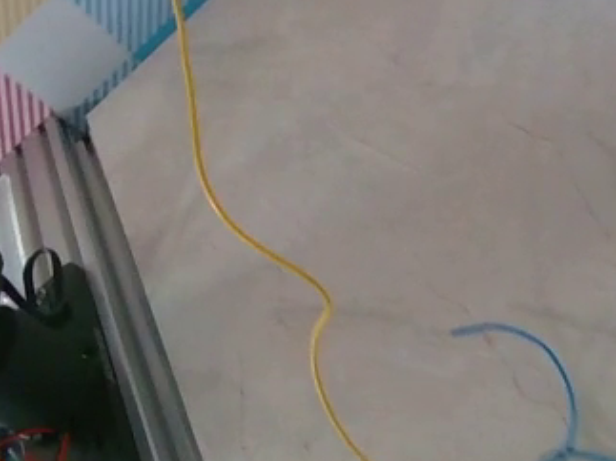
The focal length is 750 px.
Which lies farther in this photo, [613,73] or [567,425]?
[613,73]

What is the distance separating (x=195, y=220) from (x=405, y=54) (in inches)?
6.64

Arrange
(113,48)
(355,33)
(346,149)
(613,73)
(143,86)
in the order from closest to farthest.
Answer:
(613,73) → (346,149) → (355,33) → (143,86) → (113,48)

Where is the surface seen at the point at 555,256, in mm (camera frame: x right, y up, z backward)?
(108, -11, -322)

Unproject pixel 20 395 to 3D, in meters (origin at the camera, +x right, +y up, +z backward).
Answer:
(-0.153, -0.088, -0.402)

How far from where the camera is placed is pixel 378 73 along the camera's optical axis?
45.4cm

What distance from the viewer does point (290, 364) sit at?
0.378 meters

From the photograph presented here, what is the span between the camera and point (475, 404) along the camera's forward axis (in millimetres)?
309

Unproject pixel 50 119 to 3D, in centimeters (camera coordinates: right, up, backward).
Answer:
(-23.4, 10.2, -69.0)

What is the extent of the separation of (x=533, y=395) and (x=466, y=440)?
1.30 inches

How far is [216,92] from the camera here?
550 millimetres

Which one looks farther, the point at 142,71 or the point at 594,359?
the point at 142,71

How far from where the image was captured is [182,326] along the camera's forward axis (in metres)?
0.441

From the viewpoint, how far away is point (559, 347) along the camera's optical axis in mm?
300

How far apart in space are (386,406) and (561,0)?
235 millimetres

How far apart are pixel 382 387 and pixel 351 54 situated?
232mm

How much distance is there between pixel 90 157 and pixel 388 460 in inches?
16.26

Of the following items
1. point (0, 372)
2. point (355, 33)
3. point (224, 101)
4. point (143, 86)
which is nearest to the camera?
point (0, 372)

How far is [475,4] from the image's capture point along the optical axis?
0.435 metres

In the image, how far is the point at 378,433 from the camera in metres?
0.329

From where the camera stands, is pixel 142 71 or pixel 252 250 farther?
pixel 142 71

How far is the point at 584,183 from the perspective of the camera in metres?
0.332

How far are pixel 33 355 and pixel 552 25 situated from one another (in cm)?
32.8
